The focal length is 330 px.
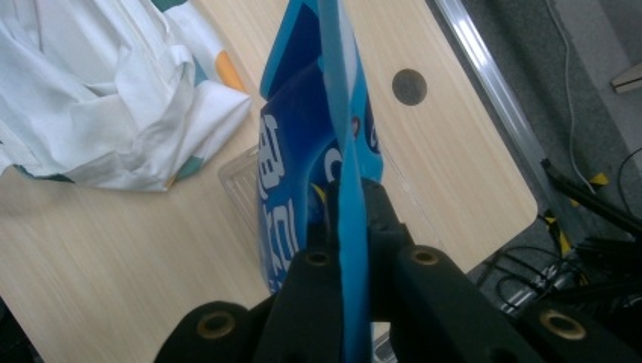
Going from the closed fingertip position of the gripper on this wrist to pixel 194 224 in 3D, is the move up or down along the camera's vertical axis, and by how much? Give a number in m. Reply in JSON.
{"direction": "down", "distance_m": 0.042}

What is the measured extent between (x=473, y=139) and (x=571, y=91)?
43.62 inches

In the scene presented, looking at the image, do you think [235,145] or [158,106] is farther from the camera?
[235,145]

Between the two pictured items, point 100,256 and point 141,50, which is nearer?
point 141,50

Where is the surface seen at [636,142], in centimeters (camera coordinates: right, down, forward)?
(122.4, -14.9, 126.7)

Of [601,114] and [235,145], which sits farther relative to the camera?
[601,114]

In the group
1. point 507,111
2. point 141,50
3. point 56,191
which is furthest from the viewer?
point 507,111

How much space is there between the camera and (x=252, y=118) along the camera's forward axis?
39.0 centimetres

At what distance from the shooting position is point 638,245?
3.303ft

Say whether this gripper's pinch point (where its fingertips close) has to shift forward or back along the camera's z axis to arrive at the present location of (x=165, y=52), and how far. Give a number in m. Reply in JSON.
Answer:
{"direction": "forward", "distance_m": 0.209}

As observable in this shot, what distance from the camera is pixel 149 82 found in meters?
0.327

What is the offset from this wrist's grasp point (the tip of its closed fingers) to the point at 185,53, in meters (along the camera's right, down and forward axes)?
(-0.139, -0.130, 0.203)

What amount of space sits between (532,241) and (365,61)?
1062 mm

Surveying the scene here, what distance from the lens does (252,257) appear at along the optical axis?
380 millimetres

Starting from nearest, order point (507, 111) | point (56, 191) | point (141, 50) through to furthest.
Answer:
point (141, 50) < point (56, 191) < point (507, 111)

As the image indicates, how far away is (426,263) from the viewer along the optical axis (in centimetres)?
7.0

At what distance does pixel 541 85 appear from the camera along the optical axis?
47.30 inches

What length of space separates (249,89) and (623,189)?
1510 mm

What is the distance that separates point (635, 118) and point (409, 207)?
1423mm

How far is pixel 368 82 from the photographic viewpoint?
420 millimetres

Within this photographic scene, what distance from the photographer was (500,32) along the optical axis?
3.875 feet

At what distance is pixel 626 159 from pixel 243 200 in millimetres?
1538

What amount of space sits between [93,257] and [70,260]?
0.022 meters

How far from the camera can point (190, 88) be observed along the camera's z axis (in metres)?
0.335

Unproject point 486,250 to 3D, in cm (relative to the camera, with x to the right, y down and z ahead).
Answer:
(22.2, 9.2, 43.7)

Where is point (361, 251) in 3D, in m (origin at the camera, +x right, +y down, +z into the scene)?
(0.009, 0.016, 0.076)

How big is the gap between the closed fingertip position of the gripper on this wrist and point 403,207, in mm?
323
